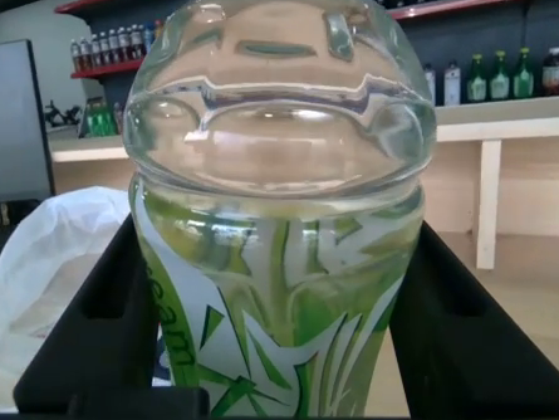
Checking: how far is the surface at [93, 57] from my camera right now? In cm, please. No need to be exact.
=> 223 cm
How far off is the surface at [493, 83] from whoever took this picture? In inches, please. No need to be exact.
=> 72 in
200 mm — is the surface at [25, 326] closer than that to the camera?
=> nope
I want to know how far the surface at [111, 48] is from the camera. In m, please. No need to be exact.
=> 2.19 m
